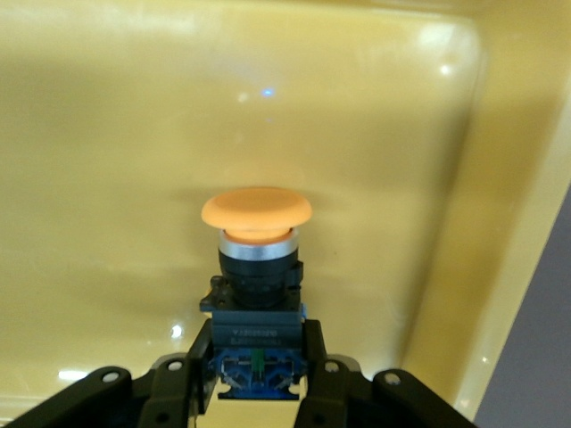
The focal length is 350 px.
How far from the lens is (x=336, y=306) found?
164mm

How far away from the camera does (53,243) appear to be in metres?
0.150

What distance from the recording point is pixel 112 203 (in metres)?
0.143

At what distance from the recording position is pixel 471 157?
13.1 centimetres

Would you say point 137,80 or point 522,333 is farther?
point 522,333

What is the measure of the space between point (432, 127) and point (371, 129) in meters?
0.023

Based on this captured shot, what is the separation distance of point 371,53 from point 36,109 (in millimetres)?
125

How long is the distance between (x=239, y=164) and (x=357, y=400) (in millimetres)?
93

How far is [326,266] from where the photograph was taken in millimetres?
156

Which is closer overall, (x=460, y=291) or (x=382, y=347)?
(x=460, y=291)

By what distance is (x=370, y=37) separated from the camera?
0.120m

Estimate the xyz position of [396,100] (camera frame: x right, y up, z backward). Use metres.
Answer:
(0.041, 0.043, -0.128)

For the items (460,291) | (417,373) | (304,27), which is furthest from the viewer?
(417,373)

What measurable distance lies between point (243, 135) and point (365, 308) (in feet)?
0.324

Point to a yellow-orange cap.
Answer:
(257, 209)

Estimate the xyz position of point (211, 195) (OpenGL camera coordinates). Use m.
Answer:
(-0.032, 0.008, -0.142)

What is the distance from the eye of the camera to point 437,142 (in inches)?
5.28

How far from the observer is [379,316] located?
167 mm
